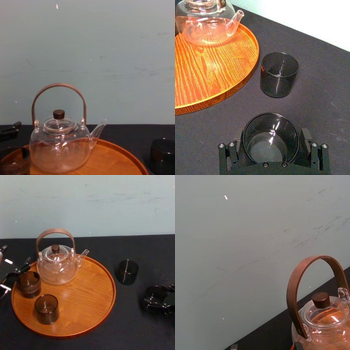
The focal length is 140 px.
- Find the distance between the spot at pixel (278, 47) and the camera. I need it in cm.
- roughly 37.8 centimeters
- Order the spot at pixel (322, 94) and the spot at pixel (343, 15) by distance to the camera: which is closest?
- the spot at pixel (322, 94)
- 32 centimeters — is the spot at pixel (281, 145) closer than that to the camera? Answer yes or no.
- yes
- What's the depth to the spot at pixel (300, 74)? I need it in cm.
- roughly 31.6 centimeters
